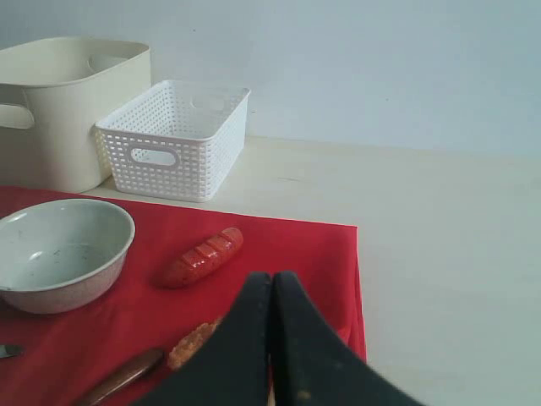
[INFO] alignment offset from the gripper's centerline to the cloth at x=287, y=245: right 0.021 m, down 0.134 m
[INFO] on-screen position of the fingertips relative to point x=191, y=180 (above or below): below
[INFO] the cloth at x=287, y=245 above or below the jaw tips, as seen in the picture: above
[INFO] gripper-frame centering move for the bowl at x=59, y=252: left 0.201 m, down 0.129 m
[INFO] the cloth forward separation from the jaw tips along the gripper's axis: 0.281 m
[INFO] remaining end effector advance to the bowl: 0.261 m
